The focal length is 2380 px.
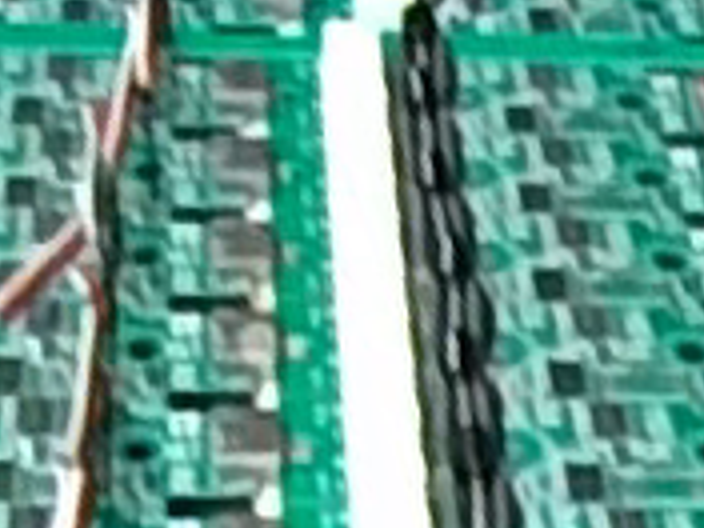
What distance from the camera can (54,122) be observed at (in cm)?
30.2

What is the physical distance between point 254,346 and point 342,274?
0.053ft

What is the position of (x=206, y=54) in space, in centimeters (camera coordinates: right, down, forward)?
(-1.9, -2.8, 31.5)

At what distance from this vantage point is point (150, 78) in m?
0.308

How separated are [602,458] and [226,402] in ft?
0.138

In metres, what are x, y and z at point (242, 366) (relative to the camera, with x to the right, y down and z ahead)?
(-0.012, 0.012, 0.270)

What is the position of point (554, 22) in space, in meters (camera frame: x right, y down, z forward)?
(0.028, -0.033, 0.325)

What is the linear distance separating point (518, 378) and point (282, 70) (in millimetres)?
63

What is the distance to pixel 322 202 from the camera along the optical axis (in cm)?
29.3

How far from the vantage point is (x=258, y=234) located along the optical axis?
28.7 centimetres

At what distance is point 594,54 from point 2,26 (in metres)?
0.079

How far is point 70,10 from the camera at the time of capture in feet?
1.053

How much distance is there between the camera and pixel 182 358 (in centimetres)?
27.2

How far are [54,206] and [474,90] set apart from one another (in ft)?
0.193

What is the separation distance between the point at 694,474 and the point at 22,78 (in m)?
0.103

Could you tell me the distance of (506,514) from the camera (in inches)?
10.05

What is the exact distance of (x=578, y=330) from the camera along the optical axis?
0.278 metres

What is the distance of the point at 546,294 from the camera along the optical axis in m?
0.283
